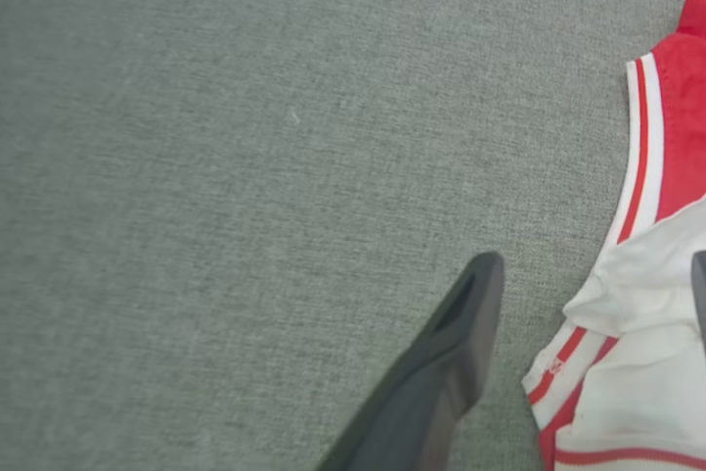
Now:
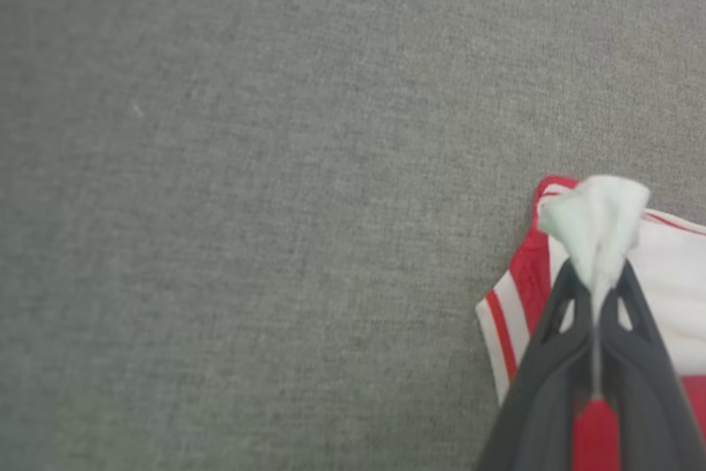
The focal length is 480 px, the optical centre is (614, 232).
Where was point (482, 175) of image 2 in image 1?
[594, 181]
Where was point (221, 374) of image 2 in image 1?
[361, 356]
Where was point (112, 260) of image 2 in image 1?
[271, 248]
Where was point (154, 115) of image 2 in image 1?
[309, 121]
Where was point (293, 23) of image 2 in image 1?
[426, 42]
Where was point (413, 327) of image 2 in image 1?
[532, 322]
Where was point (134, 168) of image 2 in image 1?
[291, 167]
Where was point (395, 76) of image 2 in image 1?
[515, 89]
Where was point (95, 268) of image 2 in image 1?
[256, 254]
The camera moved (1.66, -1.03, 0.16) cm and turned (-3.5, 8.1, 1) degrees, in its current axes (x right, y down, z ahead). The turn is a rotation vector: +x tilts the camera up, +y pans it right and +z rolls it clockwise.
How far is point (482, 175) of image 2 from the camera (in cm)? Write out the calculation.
In image 1: (594, 181)
Lens distortion: small
Without the rotation = (594, 181) rotated by (3.5, -8.1, -1) degrees = (523, 151)
Parallax in x = 523 - 482 = 41 px
Pixels from centre = 523 - 614 = -91 px
Depth = (focal length × move right - pixels from centre × move ahead) / parallax = (480 × 1.66 - (-91) × 0.16) / 41 = (796.8 - (-14.56)) / 41 = 811.36 / 41 = 19.8 cm
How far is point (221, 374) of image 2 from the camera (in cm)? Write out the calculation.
In image 1: (361, 356)
Lens distortion: too large to triangulate
Estimated depth ≈ 13.9 cm
